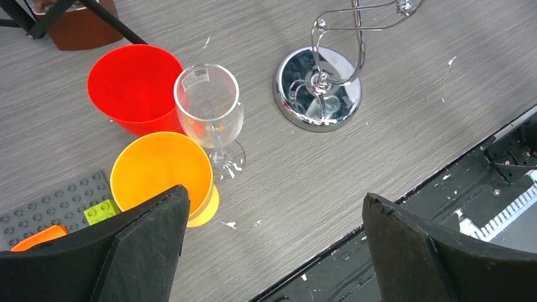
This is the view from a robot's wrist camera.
The sideways correction needed to align the end effector with the orange cup seen at (163, 161) is 11.6 centimeters to the left.
The sideways correction needed to align the end effector with the red cup seen at (132, 76) is 15.3 centimeters to the left.
The forward distance from the fingertips along the approach axis to the orange cup seen at (163, 161) is 10.3 centimeters.
The forward offset of the red cup seen at (132, 76) from the gripper's fingertips along the gripper's pointing direction is 17.9 centimeters.
